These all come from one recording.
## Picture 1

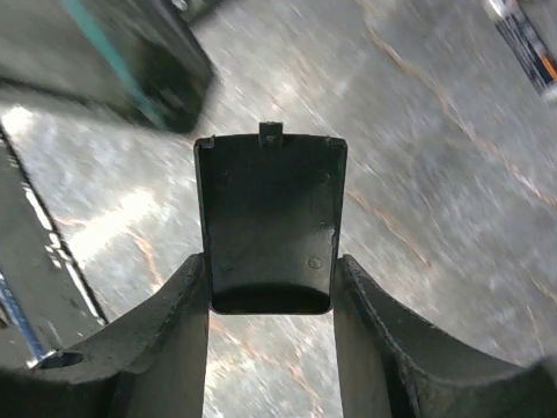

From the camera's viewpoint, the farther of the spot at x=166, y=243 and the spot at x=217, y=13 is the spot at x=166, y=243.
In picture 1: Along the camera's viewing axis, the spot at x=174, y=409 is 83 millimetres out.
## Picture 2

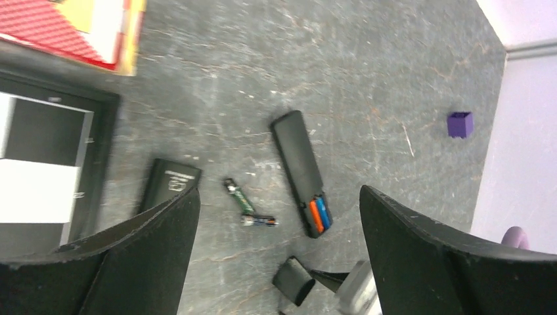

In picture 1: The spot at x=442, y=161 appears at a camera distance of 190 millimetres.
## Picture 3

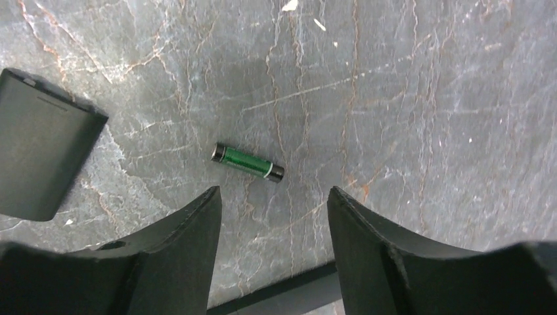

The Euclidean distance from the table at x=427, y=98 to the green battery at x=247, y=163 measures 120 millimetres.
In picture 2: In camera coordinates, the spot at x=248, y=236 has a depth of 285 millimetres.
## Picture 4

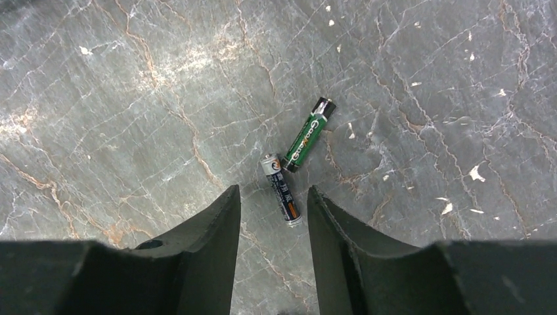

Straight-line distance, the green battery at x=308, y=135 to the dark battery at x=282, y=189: 33 millimetres.
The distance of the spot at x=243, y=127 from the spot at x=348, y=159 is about 62 millimetres.
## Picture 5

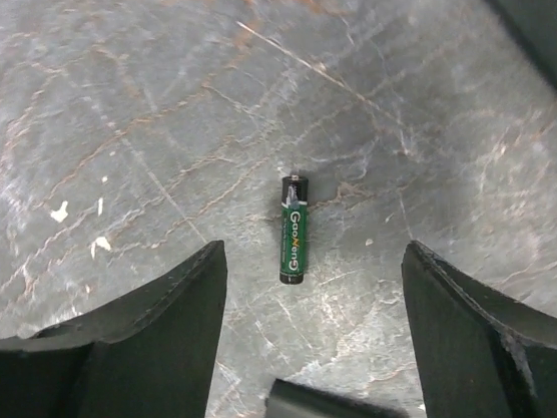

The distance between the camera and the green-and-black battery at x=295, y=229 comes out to 170 millimetres.
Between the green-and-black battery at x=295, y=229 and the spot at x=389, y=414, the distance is 92 millimetres.
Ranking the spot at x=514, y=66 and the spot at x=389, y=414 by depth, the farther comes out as the spot at x=389, y=414.
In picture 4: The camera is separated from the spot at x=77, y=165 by 162 millimetres.
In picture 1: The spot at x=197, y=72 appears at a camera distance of 78 millimetres.
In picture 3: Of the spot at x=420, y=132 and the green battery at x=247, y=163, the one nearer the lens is the green battery at x=247, y=163.
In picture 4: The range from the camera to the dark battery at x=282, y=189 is 155 millimetres.
